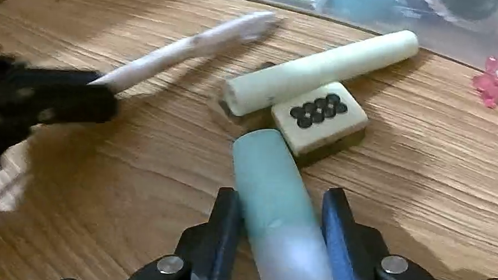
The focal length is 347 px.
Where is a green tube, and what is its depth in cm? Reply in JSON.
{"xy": [323, 70], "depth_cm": 15.0}
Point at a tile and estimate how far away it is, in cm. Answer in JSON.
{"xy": [320, 114], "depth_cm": 14.0}
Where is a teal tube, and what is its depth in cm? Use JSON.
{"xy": [278, 207], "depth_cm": 11.1}
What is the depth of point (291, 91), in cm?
14.4
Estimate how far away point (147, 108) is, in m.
0.170
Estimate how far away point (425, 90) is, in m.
0.169
